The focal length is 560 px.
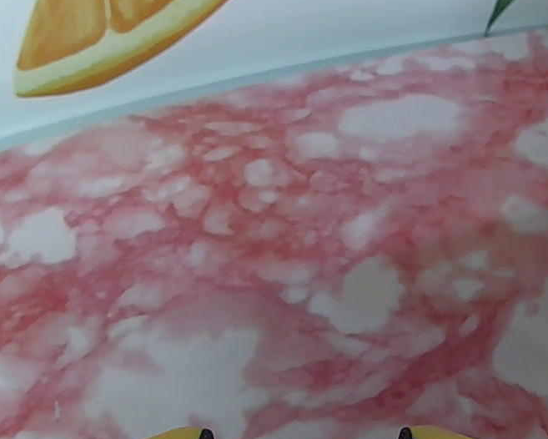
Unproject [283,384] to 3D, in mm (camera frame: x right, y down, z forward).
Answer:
(4, 81, 268)

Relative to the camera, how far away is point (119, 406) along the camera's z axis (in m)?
0.263

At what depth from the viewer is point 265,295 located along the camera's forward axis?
29.6 cm

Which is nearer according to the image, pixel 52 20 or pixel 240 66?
pixel 52 20

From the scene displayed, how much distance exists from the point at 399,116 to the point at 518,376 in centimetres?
18.6

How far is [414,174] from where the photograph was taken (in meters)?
0.336

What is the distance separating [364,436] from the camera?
251mm

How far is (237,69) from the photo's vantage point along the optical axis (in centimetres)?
40.4

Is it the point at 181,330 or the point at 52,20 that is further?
the point at 52,20

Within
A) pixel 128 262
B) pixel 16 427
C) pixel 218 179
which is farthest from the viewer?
pixel 218 179

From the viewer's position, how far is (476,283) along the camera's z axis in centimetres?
29.3

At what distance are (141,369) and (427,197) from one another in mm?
189

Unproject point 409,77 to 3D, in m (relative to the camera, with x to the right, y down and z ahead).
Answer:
(0.096, -0.100, 0.384)

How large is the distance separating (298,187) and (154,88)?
0.462 ft

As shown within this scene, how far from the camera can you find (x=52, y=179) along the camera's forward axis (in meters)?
0.346

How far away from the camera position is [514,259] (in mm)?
298

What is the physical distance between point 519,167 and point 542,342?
0.395 feet

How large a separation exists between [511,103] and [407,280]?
0.541 feet

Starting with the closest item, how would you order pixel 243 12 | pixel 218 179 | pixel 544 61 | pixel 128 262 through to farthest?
pixel 128 262, pixel 218 179, pixel 243 12, pixel 544 61

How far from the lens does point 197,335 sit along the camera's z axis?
28.4cm

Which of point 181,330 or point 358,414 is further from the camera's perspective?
point 181,330

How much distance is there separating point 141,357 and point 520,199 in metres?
0.237

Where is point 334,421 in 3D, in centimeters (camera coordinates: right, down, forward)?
(2.8, 9.7, 25.6)
